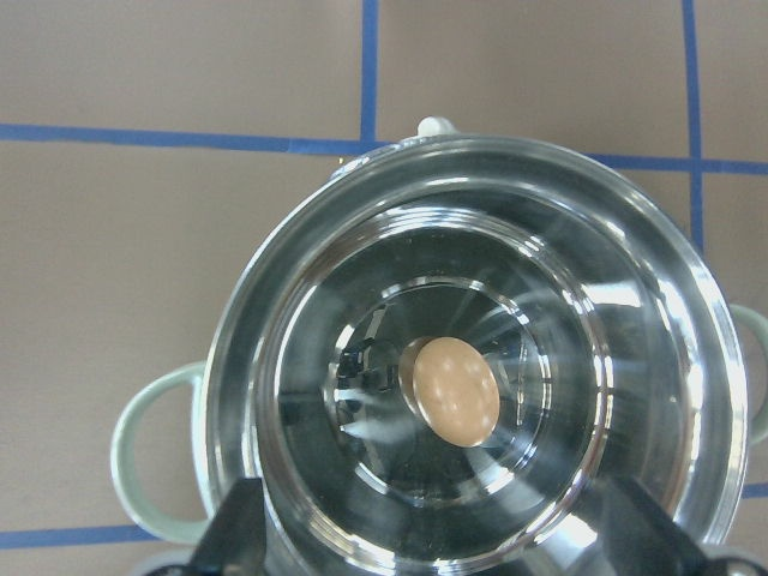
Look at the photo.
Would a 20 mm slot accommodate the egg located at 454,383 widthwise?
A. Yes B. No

B. No

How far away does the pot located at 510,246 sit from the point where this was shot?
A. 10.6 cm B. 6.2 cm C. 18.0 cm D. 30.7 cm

D. 30.7 cm

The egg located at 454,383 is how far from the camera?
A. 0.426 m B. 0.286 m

B. 0.286 m

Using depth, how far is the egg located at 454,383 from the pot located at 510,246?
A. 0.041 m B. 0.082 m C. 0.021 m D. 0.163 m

B. 0.082 m

